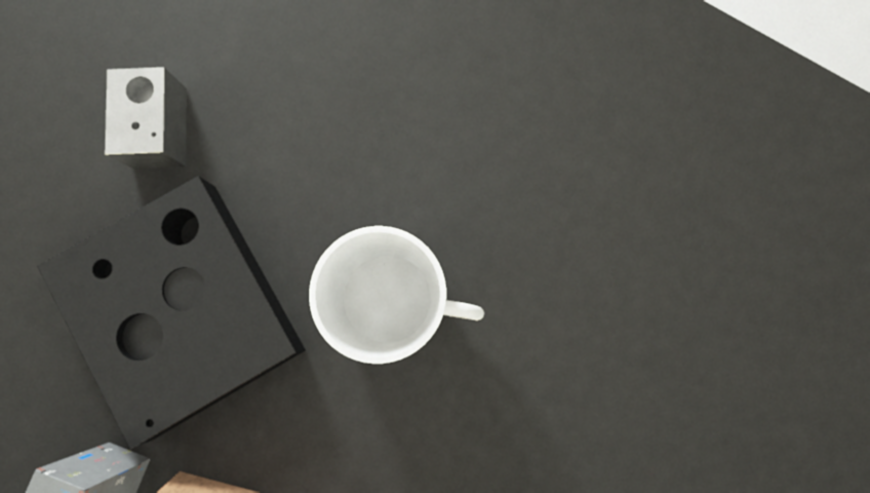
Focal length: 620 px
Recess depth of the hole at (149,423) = 7 mm
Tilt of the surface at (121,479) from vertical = 0°
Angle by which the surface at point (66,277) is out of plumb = 90°
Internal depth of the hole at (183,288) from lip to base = 4 mm
